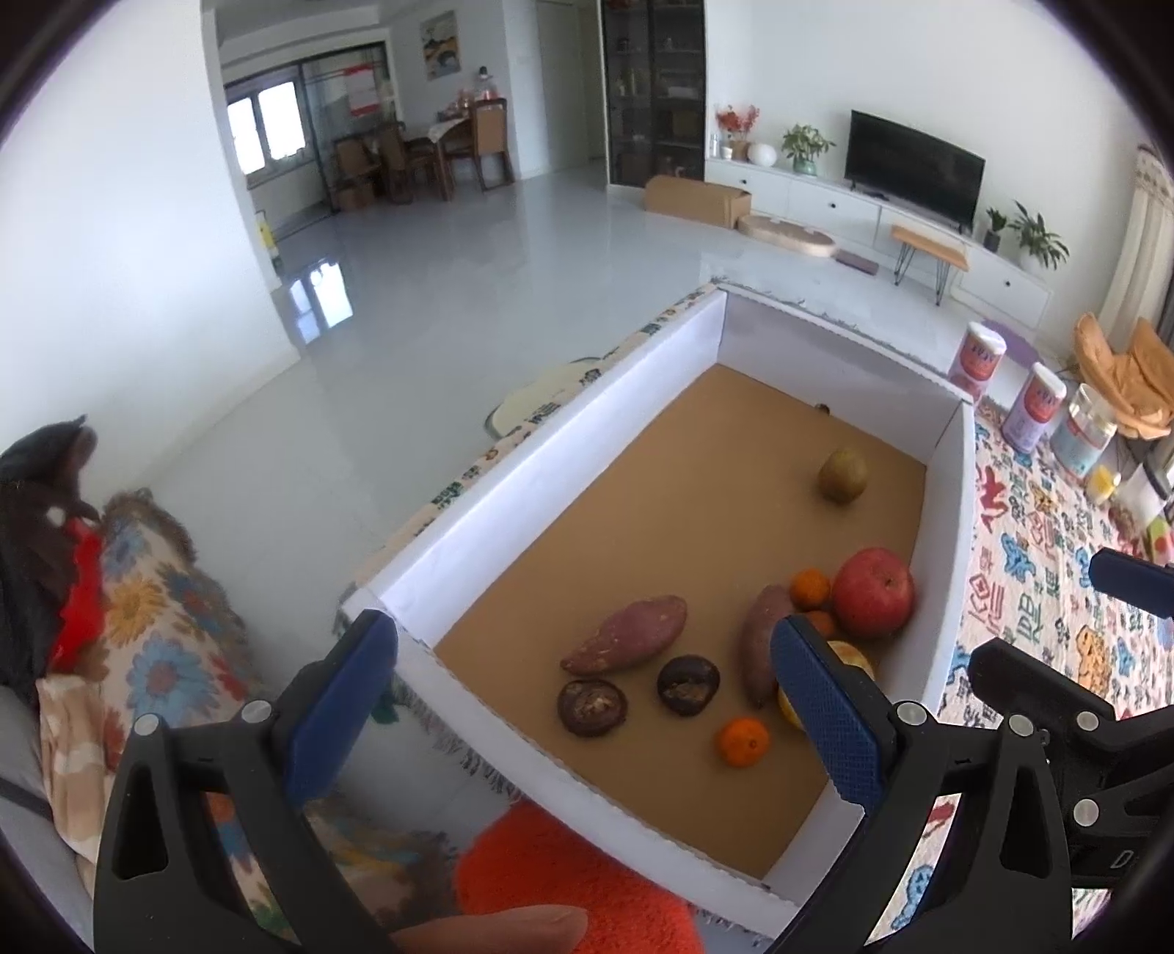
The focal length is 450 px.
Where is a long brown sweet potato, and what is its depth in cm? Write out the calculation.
Position in the image: (646, 627)
Endpoints: (567, 671), (686, 606)
Size in pixels = √((686 - 567)² + (671 - 606)²) = 136 px
Real size ≈ 8.9 cm
Distance from the camera = focal length · real size / size in pixels = 450 · 8.9 / 136 = 29.4 cm
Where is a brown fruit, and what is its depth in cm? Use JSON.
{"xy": [845, 472], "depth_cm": 34.9}
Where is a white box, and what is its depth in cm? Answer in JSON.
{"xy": [789, 349], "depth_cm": 44.1}
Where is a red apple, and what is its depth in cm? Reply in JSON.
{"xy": [874, 584], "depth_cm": 26.2}
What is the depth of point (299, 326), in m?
1.894
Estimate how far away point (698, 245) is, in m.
2.188
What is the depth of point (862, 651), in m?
0.271
